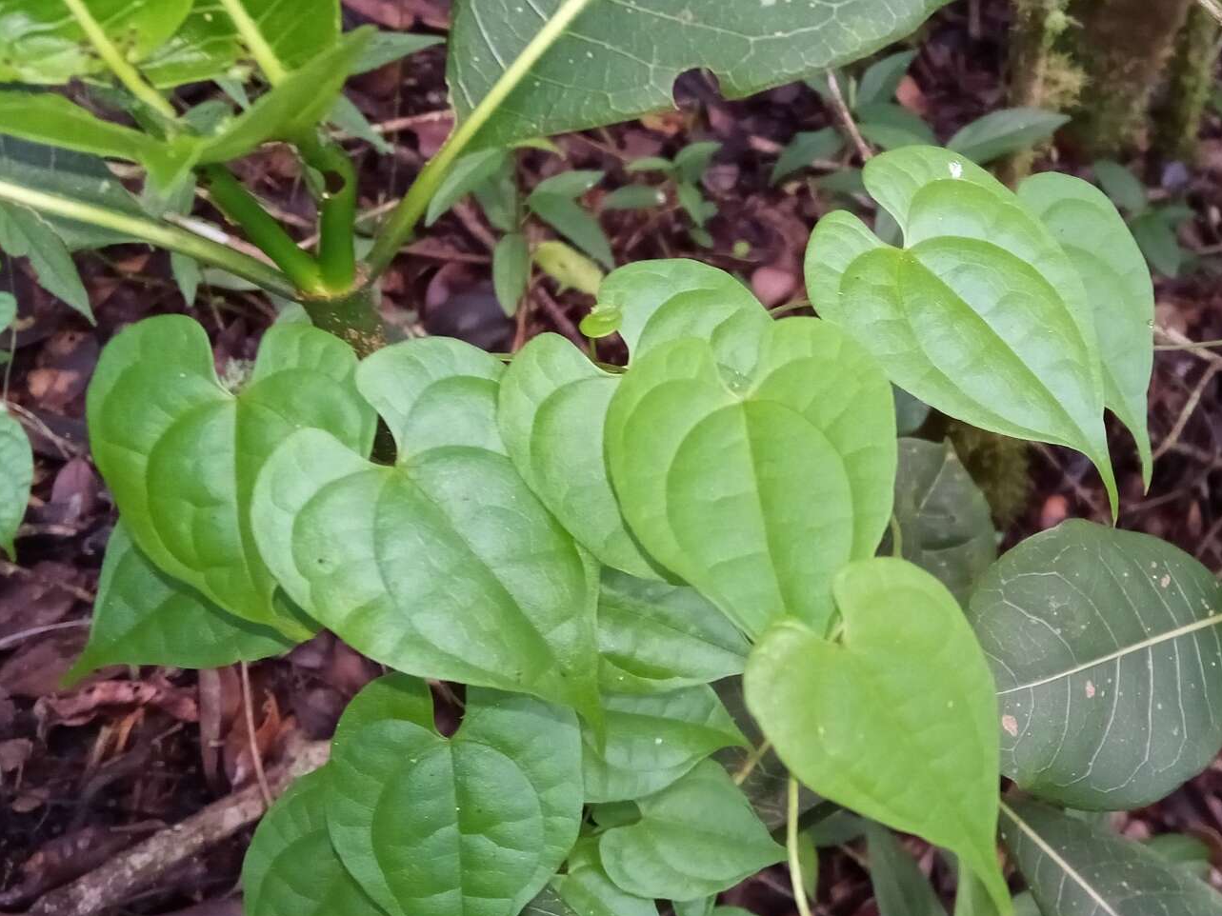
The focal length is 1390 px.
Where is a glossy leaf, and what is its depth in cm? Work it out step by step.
Location: (431, 541)
Edges: (322, 431), (588, 716)
Apparent size = √((588 - 322)² + (716 - 431)²) = 390 px
Physical size ≈ 9.6 cm
Depth = focal length · physical size / apparent size = 1390 · 9.6 / 390 = 34.2 cm
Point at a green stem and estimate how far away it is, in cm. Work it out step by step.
Location: (264, 230)
Edges: (206, 168), (322, 290)
Apparent size = √((322 - 206)² + (290 - 168)²) = 168 px
Physical size ≈ 4.5 cm
Depth = focal length · physical size / apparent size = 1390 · 4.5 / 168 = 37.2 cm
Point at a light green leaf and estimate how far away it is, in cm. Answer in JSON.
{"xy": [888, 710], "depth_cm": 29.3}
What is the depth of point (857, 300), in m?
0.385
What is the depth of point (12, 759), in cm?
61.1
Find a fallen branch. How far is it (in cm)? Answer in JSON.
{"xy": [156, 858], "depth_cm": 59.1}
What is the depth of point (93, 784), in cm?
61.8
